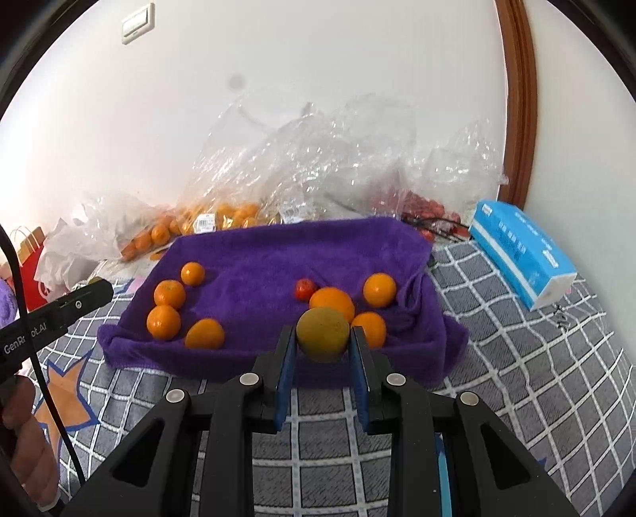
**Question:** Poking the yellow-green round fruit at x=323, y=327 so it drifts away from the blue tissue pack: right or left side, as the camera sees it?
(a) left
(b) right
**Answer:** (b) right

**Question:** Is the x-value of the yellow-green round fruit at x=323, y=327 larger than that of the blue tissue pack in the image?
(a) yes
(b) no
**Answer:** (b) no

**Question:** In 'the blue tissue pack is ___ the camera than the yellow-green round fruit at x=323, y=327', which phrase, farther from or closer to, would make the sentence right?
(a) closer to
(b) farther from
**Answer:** (b) farther from

